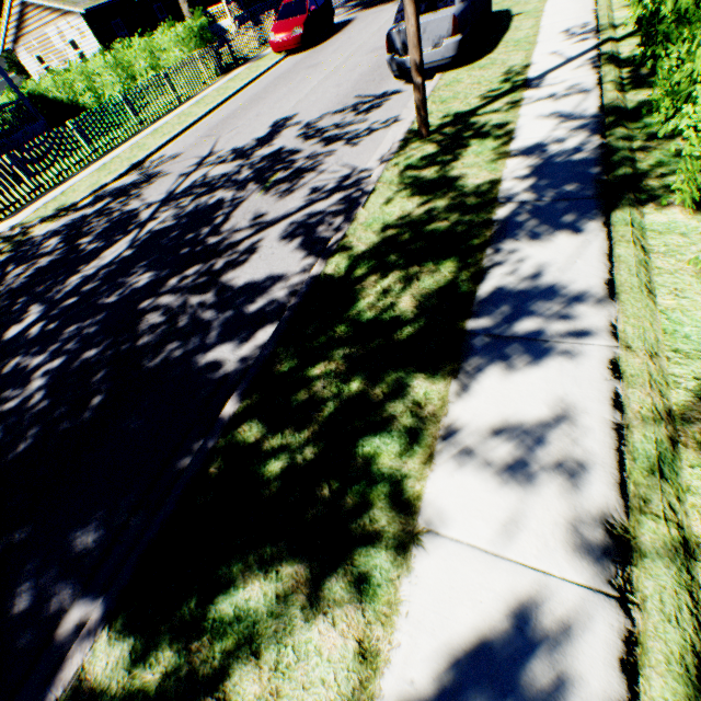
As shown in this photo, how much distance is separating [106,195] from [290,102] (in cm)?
611

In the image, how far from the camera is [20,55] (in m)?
29.8

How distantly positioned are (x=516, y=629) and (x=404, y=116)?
28.6ft

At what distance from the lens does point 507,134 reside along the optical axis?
5.58 m

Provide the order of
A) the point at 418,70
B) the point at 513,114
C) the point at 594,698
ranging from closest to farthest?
the point at 594,698, the point at 418,70, the point at 513,114

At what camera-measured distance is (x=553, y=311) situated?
320cm

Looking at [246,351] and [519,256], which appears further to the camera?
[246,351]

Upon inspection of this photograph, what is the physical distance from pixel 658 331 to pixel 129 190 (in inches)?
456

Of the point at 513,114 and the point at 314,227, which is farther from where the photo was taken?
the point at 513,114

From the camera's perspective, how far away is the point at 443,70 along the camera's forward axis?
8531 mm

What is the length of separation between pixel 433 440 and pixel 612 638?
140 cm

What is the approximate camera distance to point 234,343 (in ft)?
14.1

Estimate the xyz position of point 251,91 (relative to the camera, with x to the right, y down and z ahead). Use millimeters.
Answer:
(-3875, -10127, 13703)

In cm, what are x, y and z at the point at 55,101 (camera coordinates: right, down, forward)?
(-1867, -1576, 2217)

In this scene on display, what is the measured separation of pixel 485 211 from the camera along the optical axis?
174 inches

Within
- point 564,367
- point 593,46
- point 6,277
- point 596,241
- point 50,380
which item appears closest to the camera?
point 564,367

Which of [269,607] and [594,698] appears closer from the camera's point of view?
[594,698]

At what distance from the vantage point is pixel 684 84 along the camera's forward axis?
411 cm

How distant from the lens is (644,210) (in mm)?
3838

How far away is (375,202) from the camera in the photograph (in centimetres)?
534

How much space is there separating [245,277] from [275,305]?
0.96 meters

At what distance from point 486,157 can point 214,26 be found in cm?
4026

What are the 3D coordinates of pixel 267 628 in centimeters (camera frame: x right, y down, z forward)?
(-53, 177, 223)
